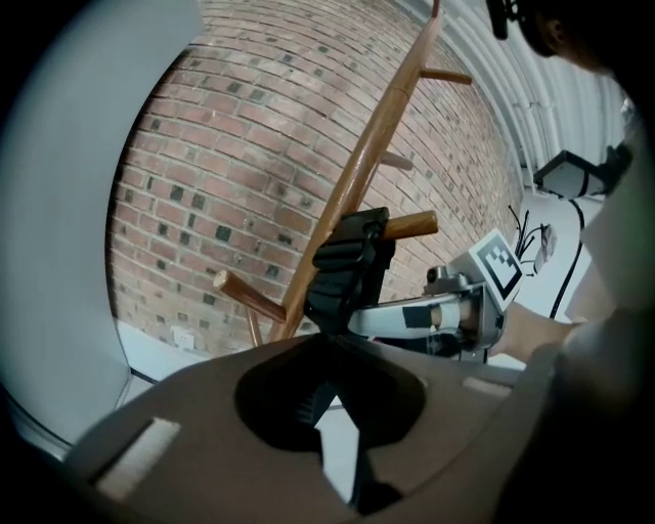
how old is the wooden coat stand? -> can't tell from the photo
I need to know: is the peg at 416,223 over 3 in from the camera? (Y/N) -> Y
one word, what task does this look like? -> hanging
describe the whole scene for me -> A fisheye wrist view looks past a dark gripper at a tilted wooden stand with several pegs, and something black is up against it. Behind it is a brick wall with a pale panel on the left. On the right there's a metallic device with a black-and-white square marker, plus some dark cables.
